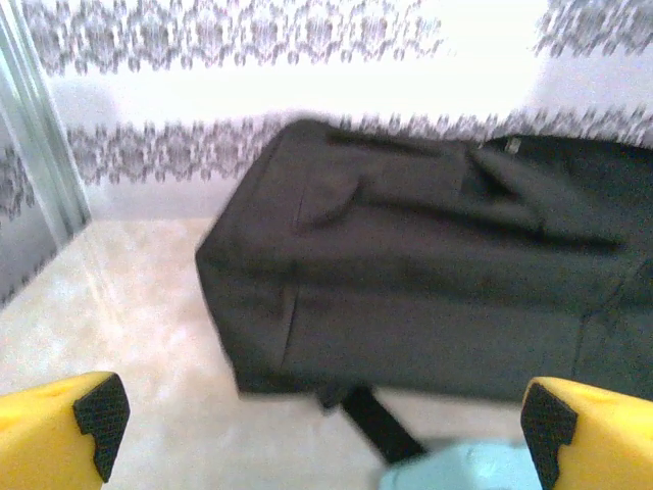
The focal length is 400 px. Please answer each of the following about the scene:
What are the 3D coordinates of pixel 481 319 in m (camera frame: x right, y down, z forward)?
(0.090, 0.040, 0.224)

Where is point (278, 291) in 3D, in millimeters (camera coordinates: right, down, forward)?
(-25, 25, 239)

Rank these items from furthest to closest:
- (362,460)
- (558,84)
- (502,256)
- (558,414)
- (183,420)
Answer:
(558,84), (183,420), (362,460), (502,256), (558,414)

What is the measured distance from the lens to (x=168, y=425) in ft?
0.82

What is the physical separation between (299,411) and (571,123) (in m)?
0.48

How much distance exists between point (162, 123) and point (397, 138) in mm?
289

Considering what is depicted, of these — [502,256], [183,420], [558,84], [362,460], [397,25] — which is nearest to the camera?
[502,256]

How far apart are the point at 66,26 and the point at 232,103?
187mm

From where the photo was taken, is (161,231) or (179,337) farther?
(161,231)

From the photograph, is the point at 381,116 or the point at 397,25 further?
the point at 381,116

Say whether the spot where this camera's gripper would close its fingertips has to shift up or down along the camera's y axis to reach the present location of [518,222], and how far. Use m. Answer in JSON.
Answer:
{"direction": "up", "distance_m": 0.049}

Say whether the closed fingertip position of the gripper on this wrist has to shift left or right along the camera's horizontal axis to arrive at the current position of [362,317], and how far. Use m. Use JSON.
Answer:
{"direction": "right", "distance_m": 0.024}

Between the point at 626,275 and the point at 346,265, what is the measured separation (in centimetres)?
14.0

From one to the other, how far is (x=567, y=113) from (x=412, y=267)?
1.348 feet

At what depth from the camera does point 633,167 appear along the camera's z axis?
0.38m

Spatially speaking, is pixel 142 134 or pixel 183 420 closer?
pixel 183 420

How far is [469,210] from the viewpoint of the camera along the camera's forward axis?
22.9cm

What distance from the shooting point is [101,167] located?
0.51m

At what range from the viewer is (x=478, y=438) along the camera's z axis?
23.7 centimetres

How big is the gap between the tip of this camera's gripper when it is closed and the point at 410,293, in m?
0.14

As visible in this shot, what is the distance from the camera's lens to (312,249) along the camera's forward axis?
21.4 cm

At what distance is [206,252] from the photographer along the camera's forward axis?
0.24 m

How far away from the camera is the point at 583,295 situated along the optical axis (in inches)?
8.20

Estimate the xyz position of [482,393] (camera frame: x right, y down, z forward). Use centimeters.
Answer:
(9.4, 8.4, 23.1)

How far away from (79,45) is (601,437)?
21.51 inches

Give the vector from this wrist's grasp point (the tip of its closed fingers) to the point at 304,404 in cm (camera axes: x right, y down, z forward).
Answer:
(-1.1, 6.8, 16.8)

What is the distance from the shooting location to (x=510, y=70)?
1.509 ft
